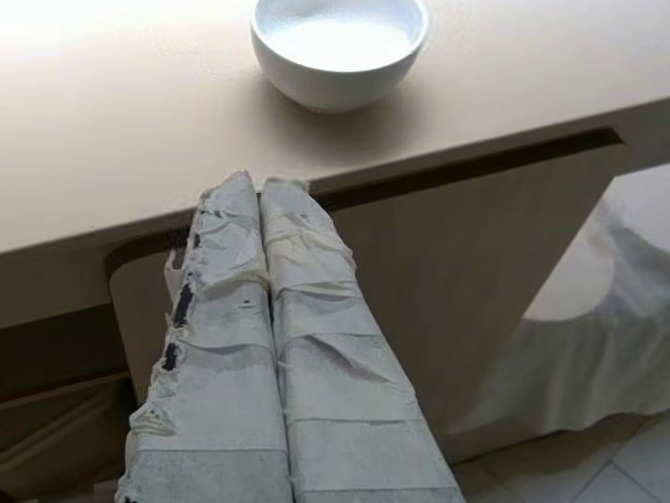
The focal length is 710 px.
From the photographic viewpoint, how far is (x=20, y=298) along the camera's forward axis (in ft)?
1.49

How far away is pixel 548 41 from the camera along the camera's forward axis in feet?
1.93

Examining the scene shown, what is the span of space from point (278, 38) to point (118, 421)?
63.5 centimetres

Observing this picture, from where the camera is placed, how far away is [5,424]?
846mm

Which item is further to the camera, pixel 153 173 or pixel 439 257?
pixel 439 257

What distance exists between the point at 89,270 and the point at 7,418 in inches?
19.85

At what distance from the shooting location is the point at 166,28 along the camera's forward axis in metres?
0.55

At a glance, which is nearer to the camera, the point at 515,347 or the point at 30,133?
the point at 30,133

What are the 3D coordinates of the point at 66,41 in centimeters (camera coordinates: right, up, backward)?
(-21.0, 16.5, -52.5)

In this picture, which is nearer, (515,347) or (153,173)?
(153,173)

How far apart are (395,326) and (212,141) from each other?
30.4 centimetres

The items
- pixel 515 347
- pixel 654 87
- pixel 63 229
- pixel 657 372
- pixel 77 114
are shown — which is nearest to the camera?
pixel 63 229

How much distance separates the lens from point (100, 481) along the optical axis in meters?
0.98

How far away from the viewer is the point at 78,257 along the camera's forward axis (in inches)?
17.41

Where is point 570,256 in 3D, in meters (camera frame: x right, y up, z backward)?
(0.306, -0.006, -1.018)

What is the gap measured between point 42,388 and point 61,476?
21.2 cm

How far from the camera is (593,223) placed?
105.7cm

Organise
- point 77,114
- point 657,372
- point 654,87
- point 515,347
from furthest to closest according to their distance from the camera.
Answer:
point 657,372 → point 515,347 → point 654,87 → point 77,114

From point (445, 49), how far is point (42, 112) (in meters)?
0.31

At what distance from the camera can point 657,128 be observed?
0.60 m

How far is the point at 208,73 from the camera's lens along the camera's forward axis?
0.52 metres

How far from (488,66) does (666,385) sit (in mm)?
824

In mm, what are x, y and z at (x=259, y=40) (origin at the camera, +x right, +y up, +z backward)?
(-49, 134, -448)
